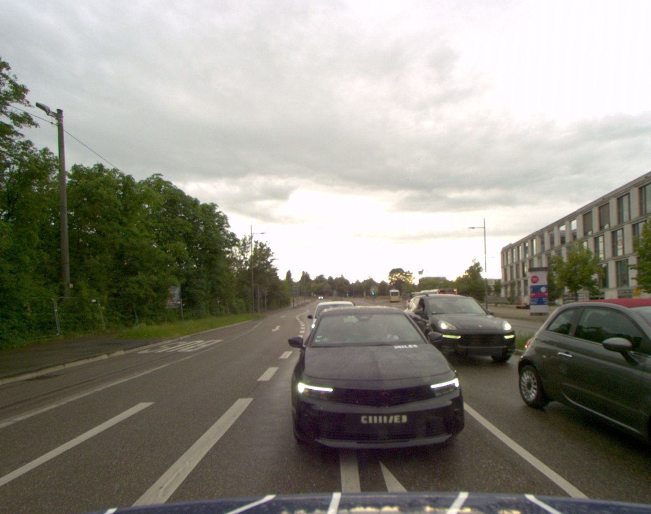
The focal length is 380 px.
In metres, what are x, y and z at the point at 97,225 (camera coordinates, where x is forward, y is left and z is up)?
(22.75, 13.26, 1.64)

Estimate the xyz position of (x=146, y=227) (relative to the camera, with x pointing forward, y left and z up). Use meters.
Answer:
(31.39, 14.38, 2.18)

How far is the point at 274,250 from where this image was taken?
67.9 metres

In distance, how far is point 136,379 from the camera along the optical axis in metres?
8.97

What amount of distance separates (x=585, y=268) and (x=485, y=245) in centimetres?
1627

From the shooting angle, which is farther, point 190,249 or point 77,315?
point 190,249

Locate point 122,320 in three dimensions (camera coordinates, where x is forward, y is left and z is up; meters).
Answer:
(23.40, 12.54, -4.06)

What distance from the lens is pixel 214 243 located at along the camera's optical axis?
124 feet

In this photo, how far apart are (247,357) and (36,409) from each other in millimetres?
5882

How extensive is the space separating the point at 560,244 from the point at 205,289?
58615 mm

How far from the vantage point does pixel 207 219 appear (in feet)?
124

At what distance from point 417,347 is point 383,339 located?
2.53 ft

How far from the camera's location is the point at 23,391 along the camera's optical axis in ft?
26.8

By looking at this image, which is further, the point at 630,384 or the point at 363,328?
the point at 363,328

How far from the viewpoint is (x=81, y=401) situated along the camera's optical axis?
22.8 feet

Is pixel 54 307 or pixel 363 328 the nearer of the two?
pixel 363 328

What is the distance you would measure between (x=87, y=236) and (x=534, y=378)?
25.3 m

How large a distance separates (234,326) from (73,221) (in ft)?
38.4

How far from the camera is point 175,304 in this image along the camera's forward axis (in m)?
32.2

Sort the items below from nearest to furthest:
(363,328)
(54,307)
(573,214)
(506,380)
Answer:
1. (363,328)
2. (506,380)
3. (54,307)
4. (573,214)

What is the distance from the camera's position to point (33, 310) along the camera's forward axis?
16.0m

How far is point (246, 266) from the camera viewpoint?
65.2 meters

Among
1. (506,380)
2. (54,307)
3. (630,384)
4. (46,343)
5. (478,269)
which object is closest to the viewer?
(630,384)
